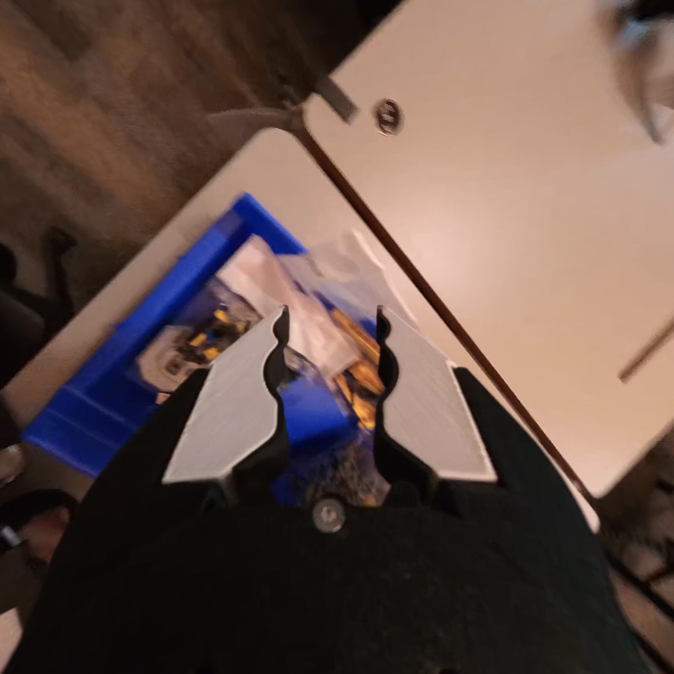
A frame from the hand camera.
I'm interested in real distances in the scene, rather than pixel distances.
* **point-to-point distance point [311, 328]–point [177, 193]:** 871 mm
* **lens-to-point [618, 287] distance:** 419 mm
* **camera-to-point [130, 224] distance:** 839 mm
* **point [53, 535] z distance from camera:** 211 mm
